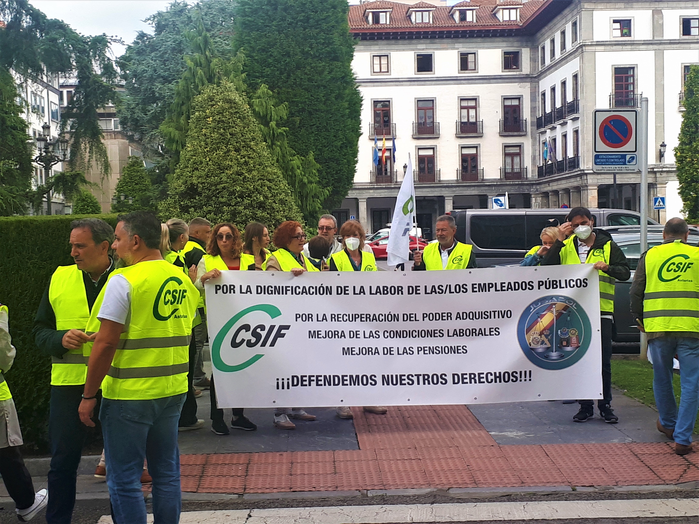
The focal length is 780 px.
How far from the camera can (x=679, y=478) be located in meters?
5.65

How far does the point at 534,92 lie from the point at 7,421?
59.3 metres

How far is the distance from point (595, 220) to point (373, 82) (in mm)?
45975

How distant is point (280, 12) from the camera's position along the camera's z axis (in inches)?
1153

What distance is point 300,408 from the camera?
7449 mm

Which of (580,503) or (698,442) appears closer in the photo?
(580,503)

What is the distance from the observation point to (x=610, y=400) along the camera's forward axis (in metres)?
7.28

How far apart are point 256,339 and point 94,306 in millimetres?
2790

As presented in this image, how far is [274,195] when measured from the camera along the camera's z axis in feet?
56.4

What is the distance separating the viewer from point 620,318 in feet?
36.1

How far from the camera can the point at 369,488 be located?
18.4 ft

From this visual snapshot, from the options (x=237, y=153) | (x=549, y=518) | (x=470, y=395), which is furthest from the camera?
(x=237, y=153)

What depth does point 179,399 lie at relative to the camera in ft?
13.8

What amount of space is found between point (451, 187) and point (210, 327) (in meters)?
54.6

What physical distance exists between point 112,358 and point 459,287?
3.89 meters

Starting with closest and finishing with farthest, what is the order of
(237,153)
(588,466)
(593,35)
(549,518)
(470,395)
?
(549,518) < (588,466) < (470,395) < (237,153) < (593,35)

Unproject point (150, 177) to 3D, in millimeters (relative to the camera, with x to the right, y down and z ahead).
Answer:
(-8420, -3597, 33219)

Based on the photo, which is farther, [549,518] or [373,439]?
[373,439]

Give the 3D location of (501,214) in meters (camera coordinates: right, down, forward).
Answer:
(3.58, -1.12, 18.44)

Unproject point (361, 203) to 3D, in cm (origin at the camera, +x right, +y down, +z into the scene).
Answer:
(95, -449, 6047)

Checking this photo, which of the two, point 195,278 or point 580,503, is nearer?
point 580,503

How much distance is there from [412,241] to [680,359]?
2620cm

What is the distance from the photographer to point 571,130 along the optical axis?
2063 inches
